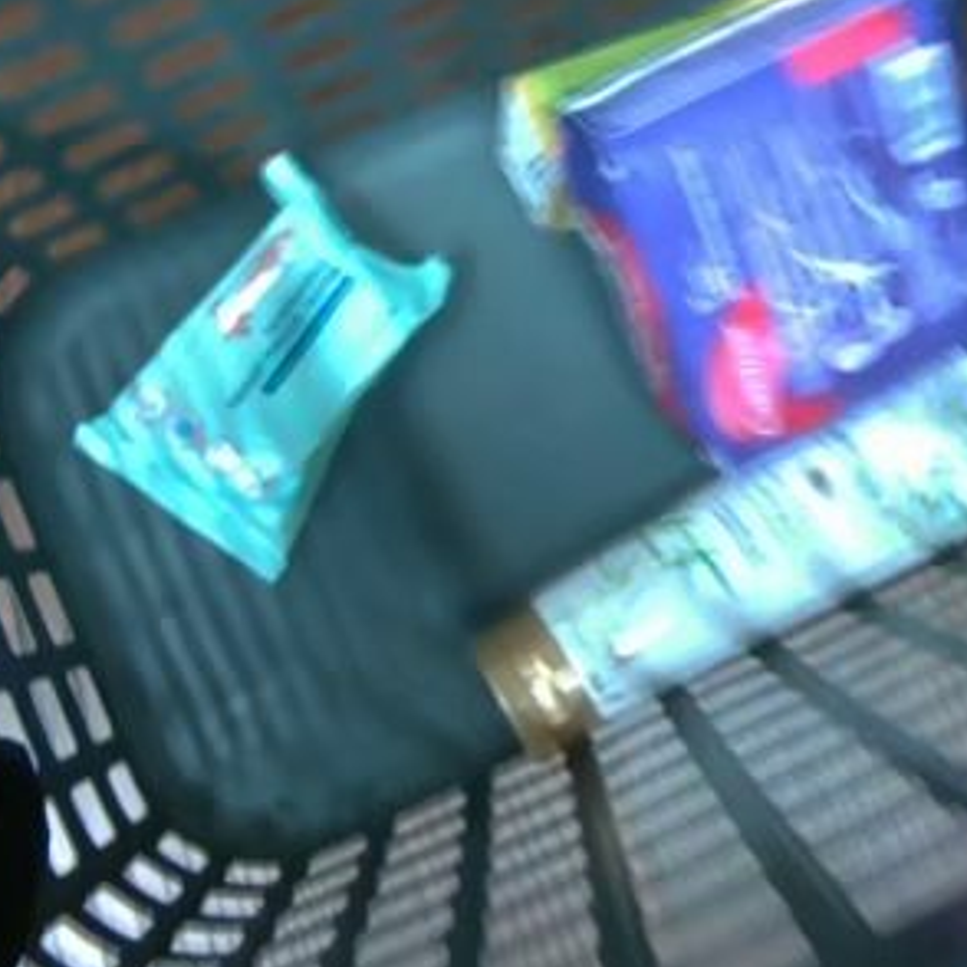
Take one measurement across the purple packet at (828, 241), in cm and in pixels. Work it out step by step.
Physical size: about 12.6 cm
Edge pixels: (729, 23), (892, 382)
Size in pixels = sqrt((892 - 729)^2 + (382 - 23)^2) = 394 px
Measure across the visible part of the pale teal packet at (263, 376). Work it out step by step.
Physical size: about 11.3 cm
Edge pixels: (172, 510), (355, 244)
Size in pixels = sqrt((355 - 172)^2 + (510 - 244)^2) = 323 px
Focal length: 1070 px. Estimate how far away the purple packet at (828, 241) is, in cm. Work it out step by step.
Depth = focal length * physical size / size in pixels = 1070 * 12.6 / 394 = 34.2 cm
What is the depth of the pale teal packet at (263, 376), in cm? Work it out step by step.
Depth = focal length * physical size / size in pixels = 1070 * 11.3 / 323 = 37.4 cm
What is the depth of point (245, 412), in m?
0.371
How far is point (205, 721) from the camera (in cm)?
38.1
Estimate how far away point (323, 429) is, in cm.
37.1
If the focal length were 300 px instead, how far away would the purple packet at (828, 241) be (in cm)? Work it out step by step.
Depth = focal length * physical size / size in pixels = 300 * 12.6 / 394 = 9.6 cm
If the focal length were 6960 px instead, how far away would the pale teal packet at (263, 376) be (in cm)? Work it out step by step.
Depth = focal length * physical size / size in pixels = 6960 * 11.3 / 323 = 243.5 cm
